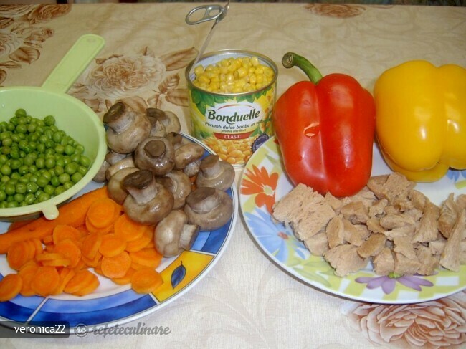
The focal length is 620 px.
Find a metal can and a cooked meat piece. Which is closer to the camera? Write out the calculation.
Metal can: at (232, 112), depth ≈ 54.3 cm
Cooked meat piece: at (454, 245), depth ≈ 48.1 cm
Depths: 48.1 < 54.3
Closer to the camera: cooked meat piece
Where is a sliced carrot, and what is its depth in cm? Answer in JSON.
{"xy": [130, 228], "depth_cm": 50.1}
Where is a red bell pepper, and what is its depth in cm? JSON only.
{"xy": [325, 130], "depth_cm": 55.0}
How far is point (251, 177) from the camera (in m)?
0.557
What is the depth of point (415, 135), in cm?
53.7
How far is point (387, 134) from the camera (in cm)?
55.5
